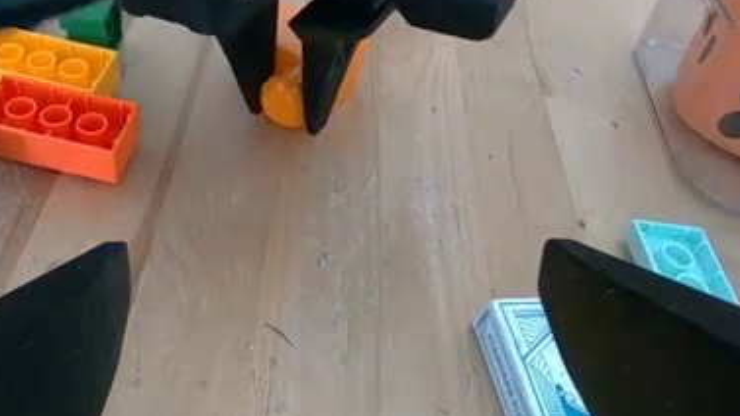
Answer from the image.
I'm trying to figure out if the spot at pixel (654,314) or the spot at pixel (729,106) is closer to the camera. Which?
spot at pixel (654,314)

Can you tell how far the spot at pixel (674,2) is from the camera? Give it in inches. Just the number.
14.9

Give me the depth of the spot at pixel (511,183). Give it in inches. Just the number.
12.5

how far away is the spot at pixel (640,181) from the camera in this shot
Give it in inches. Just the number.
13.3

